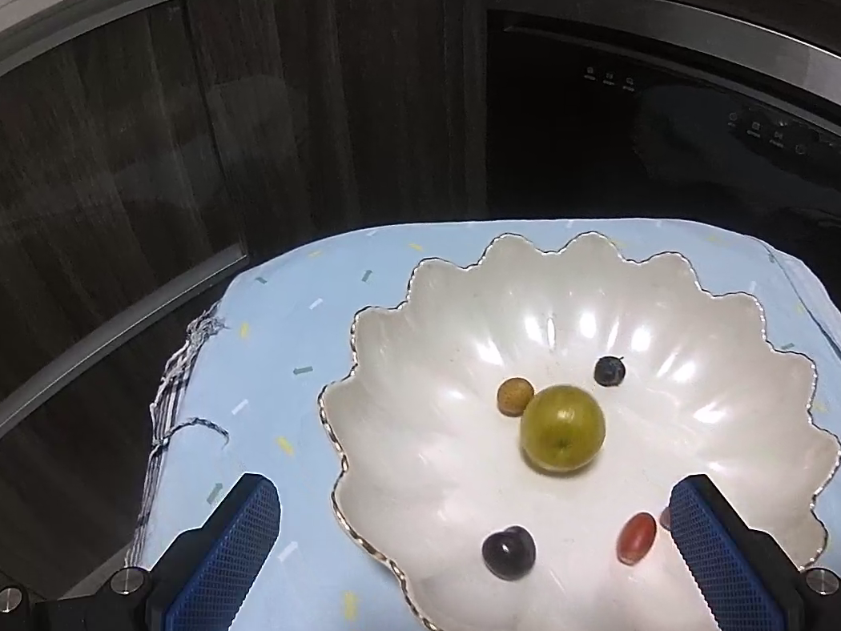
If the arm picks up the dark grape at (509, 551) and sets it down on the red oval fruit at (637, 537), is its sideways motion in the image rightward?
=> yes
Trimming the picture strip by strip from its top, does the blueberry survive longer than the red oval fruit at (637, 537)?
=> no
